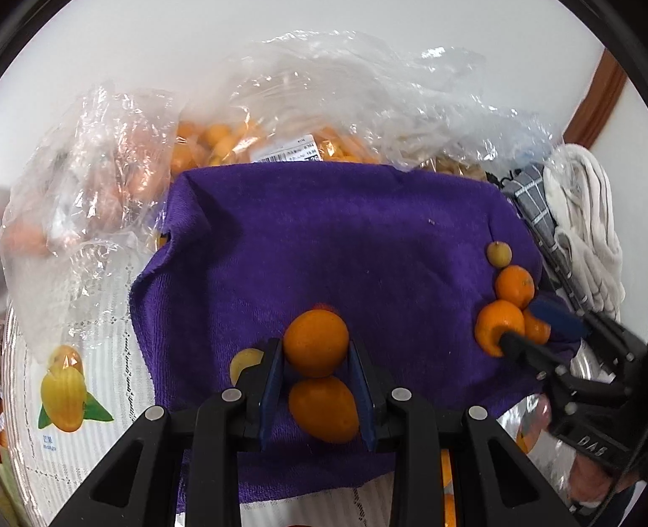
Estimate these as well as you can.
Looking through the camera, the spot at pixel column 285, row 340 is about 11.3 centimetres away.
Going straight from the spot at pixel column 160, row 369 to the spot at pixel column 128, row 320 covers 6.8 centimetres.
Of the spot at pixel column 160, row 369 and the spot at pixel column 439, row 197, the camera is farther from the spot at pixel column 439, row 197.
Between the spot at pixel column 128, row 320 and the spot at pixel column 307, row 174, the greater distance from the camera belongs to the spot at pixel column 307, row 174.
The vector from the spot at pixel column 285, row 340 to the spot at pixel column 355, row 375 has a length of 3.6 centimetres.
Measured in 3D, the distance from the spot at pixel column 497, row 204 to the spot at pixel column 439, row 197 is 8.4 centimetres.
